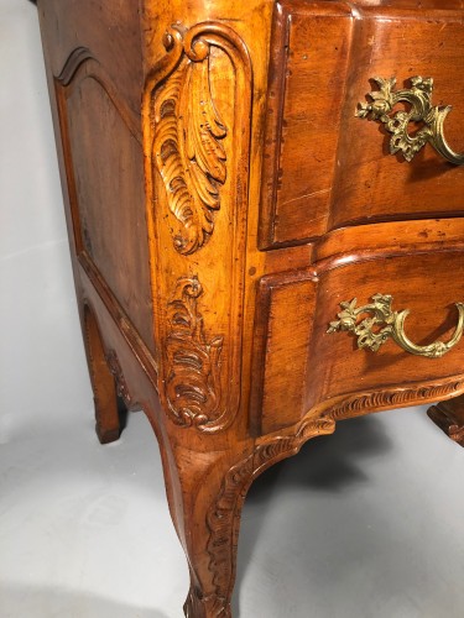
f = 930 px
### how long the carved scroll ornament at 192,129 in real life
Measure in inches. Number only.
9.9

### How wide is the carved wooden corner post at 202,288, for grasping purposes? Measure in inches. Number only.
4.2

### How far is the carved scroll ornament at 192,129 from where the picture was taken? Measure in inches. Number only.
40.0

